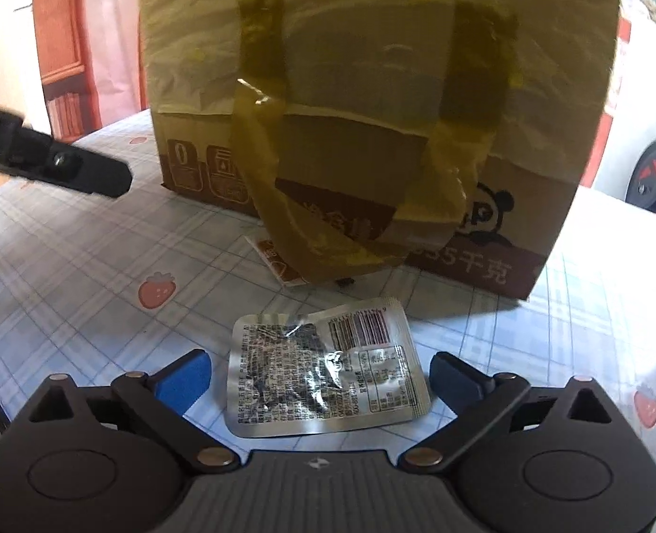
Distance of the spot at pixel (489, 222) from the lens in inches?
About 6.5 in from the camera.
The spot at pixel (105, 103) is how far from the camera in inches?
Estimated at 22.6 in.
The spot at pixel (349, 86) and the spot at pixel (239, 177): how much farther off is the second one in inches?
Just about 2.8 in.
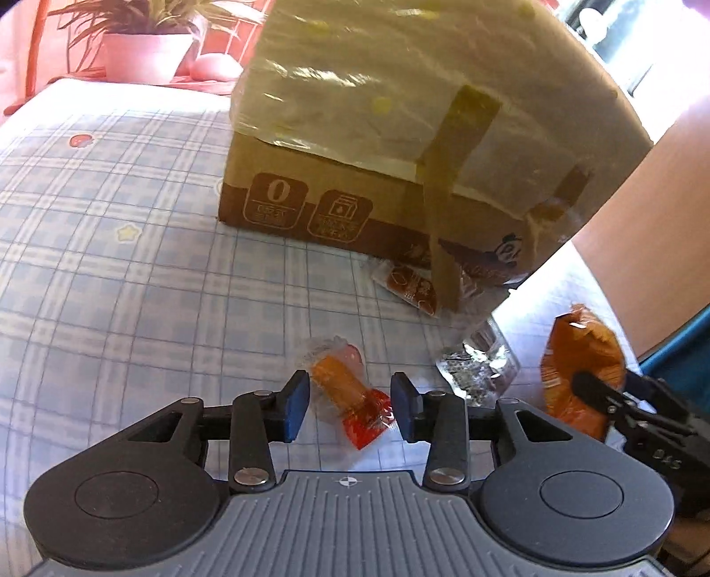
Distance of the spot at pixel (548, 331) from the lens in inches?
About 12.2 in from the camera.
The spot at pixel (526, 374) is how far from the camera in inches?
Estimated at 10.1 in.
